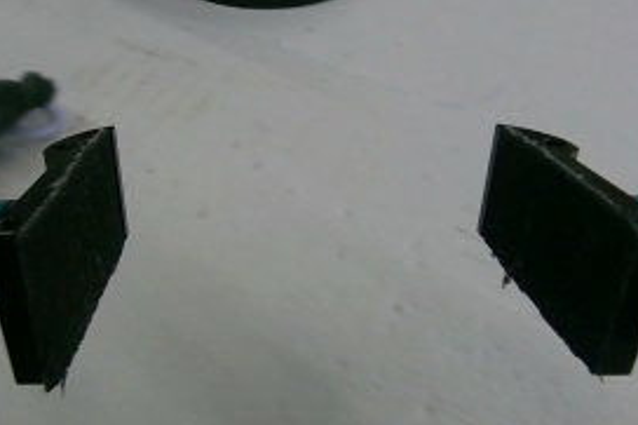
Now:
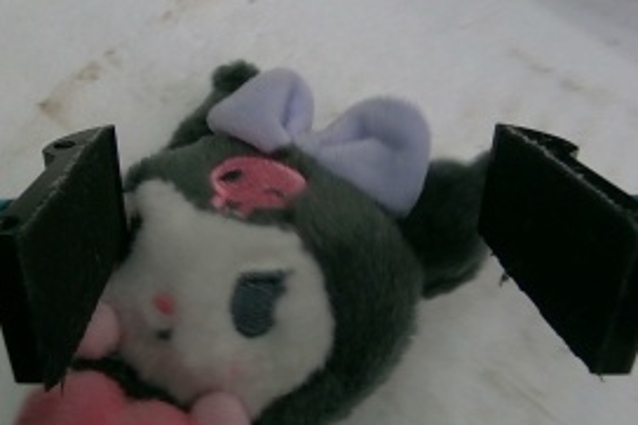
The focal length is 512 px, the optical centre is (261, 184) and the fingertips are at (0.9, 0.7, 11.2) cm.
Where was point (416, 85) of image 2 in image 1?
[48, 64]
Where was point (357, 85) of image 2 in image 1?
[9, 68]
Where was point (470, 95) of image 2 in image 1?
[82, 65]
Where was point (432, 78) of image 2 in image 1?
[61, 59]
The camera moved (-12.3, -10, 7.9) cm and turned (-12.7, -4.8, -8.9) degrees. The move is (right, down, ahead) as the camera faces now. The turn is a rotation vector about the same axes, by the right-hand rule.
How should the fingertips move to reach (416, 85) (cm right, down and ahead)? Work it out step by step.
Match in image 1: (48, 64)
Lens distortion: small
Without the rotation = (48, 64) rotated by (12.7, 4.8, 8.9) degrees = (112, -90)
Shift in x = 112 - 416 = -304 px
Pixels from centre = 112 - 261 = -149 px
Depth = (focal length * move right - pixels from centre * move ahead) / shift = (512 * (-12.3) - (-149) * 7.9) / (-304) = (-6297.6 - (-1177.1)) / (-304) = -5120.5 / (-304) = 16.8 cm
Right of the camera = (x - centre x) * depth / focal length = (416 - 261) * 16.8 / 512 = 5.1 cm
Down from the camera = (y - centre y) * depth / focal length = (85 - 184) * 16.8 / 512 = -3.2 cm
From the fingertips = (right, down, depth) - fingertips = (5.1, -3.2, 16.8) - (0.9, 0.7, 11.2) = (4.2, -3.9, 5.6) cm
Is that point where the fingertips would close? no
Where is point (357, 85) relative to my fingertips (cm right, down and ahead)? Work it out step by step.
Match in image 1: (9, 68)
Lens distortion: small
Without the rotation = (9, 68) rotated by (12.7, 4.8, 8.9) degrees = (72, -90)
Shift in x = 72 - 357 = -285 px
Pixels from centre = 72 - 261 = -189 px
Depth = (focal length * move right - pixels from centre * move ahead) / shift = (512 * (-12.3) - (-189) * 7.9) / (-285) = (-6297.6 - (-1493.1)) / (-285) = -4804.5 / (-285) = 16.9 cm
Right of the camera = (x - centre x) * depth / focal length = (357 - 261) * 16.9 / 512 = 3.2 cm
Down from the camera = (y - centre y) * depth / focal length = (85 - 184) * 16.9 / 512 = -3.3 cm
From the fingertips = (right, down, depth) - fingertips = (3.2, -3.3, 16.9) - (0.9, 0.7, 11.2) = (2.3, -4.0, 5.7) cm
Is that point where the fingertips would close? no
